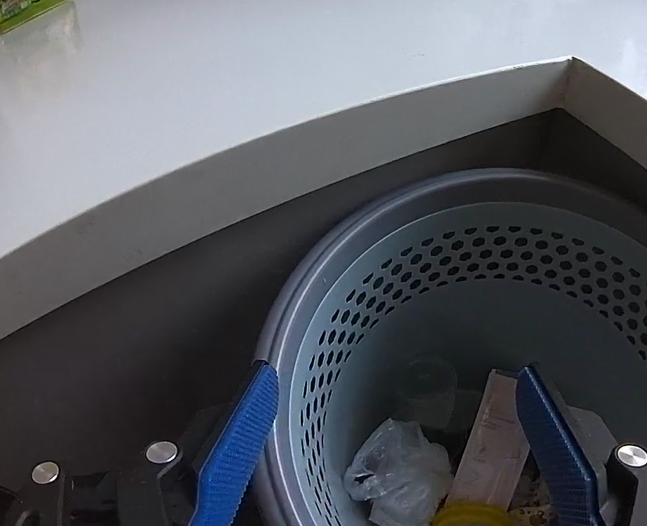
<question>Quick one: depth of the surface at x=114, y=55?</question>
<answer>It's 24.0 centimeters away.</answer>
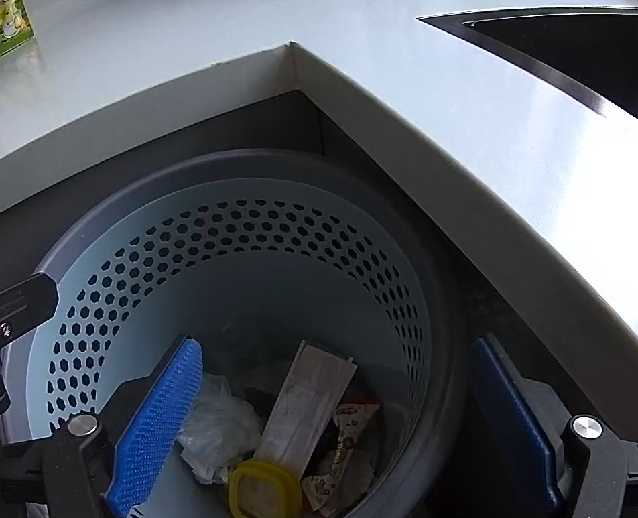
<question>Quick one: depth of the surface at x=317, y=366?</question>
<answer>It's 36.0 centimeters away.</answer>
